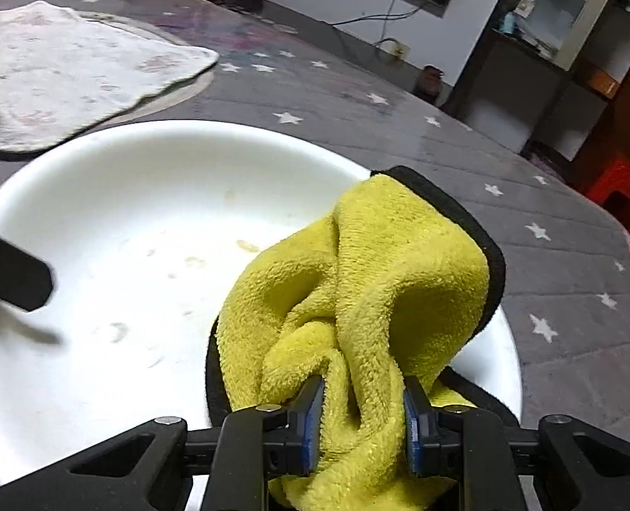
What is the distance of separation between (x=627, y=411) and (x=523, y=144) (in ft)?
6.559

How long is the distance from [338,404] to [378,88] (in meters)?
0.472

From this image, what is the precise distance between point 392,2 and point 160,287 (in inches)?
92.31

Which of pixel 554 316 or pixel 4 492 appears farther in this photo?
pixel 554 316

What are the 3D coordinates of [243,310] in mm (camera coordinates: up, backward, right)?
(-18, -157, -24)

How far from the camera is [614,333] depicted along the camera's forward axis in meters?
0.298

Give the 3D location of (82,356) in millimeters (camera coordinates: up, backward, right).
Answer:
(-38, -160, -90)

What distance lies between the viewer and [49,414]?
13.8cm

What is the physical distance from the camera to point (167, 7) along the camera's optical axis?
1.808ft

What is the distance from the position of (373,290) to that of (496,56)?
209.1cm

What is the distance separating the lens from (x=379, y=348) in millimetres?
126

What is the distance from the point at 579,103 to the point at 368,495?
2.248 metres

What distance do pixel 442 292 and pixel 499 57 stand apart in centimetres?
208.3

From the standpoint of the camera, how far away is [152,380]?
164 millimetres

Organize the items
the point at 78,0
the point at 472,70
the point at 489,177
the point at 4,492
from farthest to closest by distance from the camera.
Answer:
the point at 472,70, the point at 78,0, the point at 489,177, the point at 4,492

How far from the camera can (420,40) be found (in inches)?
83.90

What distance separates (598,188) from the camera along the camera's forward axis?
1734 millimetres

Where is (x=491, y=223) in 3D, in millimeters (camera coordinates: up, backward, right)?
(26, -356, 141)

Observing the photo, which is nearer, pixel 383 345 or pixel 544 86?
pixel 383 345

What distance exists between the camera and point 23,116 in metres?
0.272

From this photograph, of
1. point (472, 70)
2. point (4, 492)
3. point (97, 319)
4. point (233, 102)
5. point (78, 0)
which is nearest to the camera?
point (4, 492)

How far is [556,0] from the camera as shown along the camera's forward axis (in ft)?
4.888
